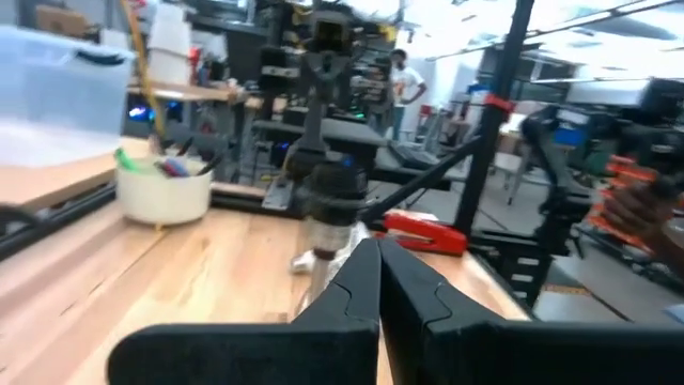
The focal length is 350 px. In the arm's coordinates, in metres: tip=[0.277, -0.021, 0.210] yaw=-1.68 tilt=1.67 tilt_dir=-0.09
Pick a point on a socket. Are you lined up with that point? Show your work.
Socket: at (336, 197)
Going straight down, the gripper lands: below the picture
Gap right in the picture ≈ -0.014 m
Gap up in the picture ≈ 0.139 m
Picture right, in the arm's axes = (cos(yaw), sin(yaw)) = (cos(-1.68), sin(-1.68)) = (-0.109, -0.994)
Picture up, in the arm's axes = (-sin(yaw), cos(yaw)) = (0.994, -0.109)
Move = gap right · picture right + gap up · picture up = -0.014 · (-0.109, -0.994) + 0.139 · (0.994, -0.109) = (0.140, -0.001) m
New position = tip + move = (0.277, -0.021) + (0.140, -0.001) = (0.417, -0.022) m
Distance to move = √(0.140² + (-0.001)²) = 0.140 m
Lined up (within 0.02 m)? 0.140 ≥ 0.02, so no
